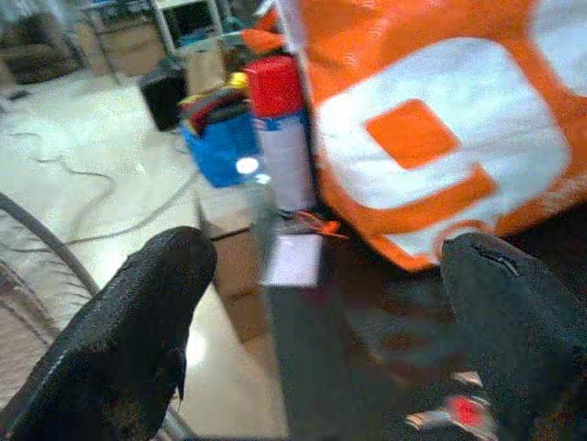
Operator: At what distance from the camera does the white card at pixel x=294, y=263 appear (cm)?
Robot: 43.9 cm
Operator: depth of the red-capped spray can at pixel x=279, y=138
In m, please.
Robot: 0.433 m
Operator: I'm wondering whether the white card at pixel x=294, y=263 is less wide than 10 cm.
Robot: yes
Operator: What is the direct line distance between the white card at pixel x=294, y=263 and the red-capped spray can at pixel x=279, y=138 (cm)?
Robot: 14.7 cm
